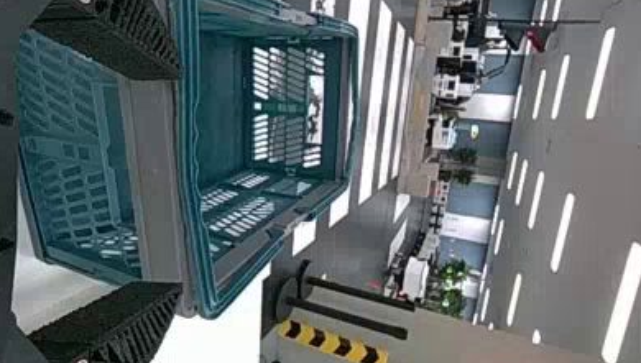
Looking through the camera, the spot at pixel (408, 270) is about 823 cm away.
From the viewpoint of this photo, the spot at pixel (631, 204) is 360 cm away.
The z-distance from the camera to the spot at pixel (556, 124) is 704 cm.
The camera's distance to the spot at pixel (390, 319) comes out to 293 cm.
